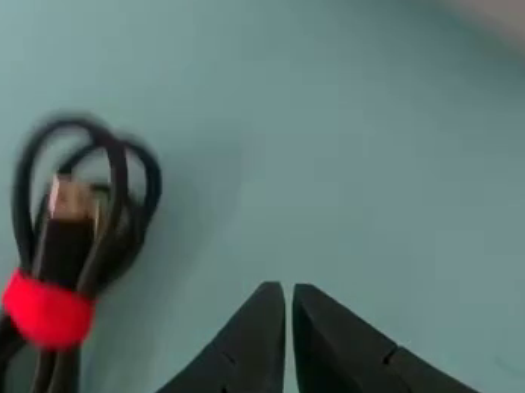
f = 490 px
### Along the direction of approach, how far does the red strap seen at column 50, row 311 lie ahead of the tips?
Around 46 mm forward.

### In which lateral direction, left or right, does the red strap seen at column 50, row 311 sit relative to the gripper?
Left, I think.

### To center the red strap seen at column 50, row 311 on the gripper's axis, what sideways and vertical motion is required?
Go 75 mm left and 30 mm down.

